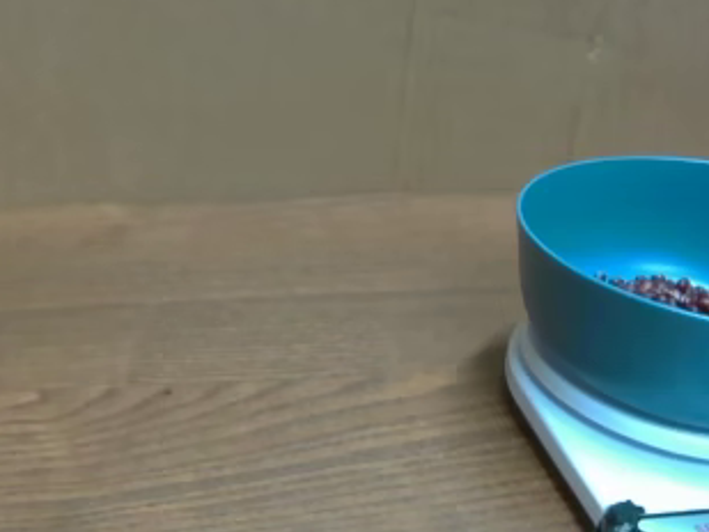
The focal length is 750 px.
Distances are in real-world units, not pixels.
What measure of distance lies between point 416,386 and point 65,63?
35.6 cm

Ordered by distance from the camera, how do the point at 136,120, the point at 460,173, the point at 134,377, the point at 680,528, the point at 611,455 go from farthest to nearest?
1. the point at 460,173
2. the point at 136,120
3. the point at 134,377
4. the point at 611,455
5. the point at 680,528

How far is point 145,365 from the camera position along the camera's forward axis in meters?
0.402

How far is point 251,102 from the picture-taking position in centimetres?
58.0

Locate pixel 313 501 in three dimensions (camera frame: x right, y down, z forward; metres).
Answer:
(-0.019, 0.103, 0.324)

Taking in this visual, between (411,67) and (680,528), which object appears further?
(411,67)

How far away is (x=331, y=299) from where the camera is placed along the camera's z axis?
47.7 centimetres

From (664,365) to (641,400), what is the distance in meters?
0.024

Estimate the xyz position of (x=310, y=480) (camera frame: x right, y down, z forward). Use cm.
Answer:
(-2.0, 9.7, 33.4)

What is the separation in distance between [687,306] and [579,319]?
0.113m

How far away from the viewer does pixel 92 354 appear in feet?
1.335

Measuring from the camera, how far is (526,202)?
0.369 meters

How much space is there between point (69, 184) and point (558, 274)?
413 millimetres

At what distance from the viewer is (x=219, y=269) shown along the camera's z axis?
0.505 meters

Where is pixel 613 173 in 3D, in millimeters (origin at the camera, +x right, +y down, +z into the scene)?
(133, -48, 417)

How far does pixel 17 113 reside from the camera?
547mm

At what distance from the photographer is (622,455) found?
1.089 ft

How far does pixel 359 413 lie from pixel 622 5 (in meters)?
0.404

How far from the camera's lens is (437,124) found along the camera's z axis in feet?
2.035

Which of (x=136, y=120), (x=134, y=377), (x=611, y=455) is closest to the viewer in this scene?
(x=611, y=455)

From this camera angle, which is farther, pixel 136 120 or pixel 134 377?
pixel 136 120

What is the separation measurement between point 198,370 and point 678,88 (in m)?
0.465

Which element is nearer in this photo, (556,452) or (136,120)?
(556,452)
